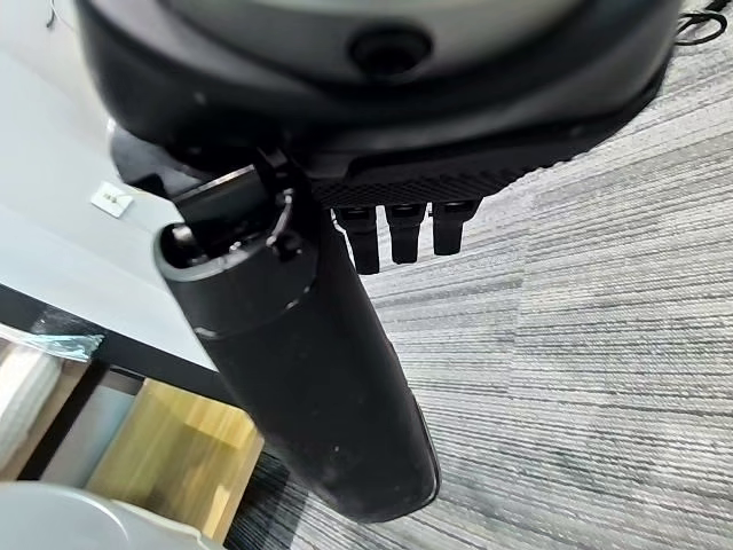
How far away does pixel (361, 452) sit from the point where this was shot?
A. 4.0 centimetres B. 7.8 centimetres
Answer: B
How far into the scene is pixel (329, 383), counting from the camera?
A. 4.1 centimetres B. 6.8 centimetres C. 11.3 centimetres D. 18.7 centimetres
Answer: B
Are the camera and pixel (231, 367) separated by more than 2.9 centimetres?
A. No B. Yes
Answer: B
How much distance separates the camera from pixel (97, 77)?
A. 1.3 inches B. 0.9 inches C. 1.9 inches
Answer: C
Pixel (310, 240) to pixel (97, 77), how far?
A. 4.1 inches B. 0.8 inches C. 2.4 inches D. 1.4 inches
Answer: D
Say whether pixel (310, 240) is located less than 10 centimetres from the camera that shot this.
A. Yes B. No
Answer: A
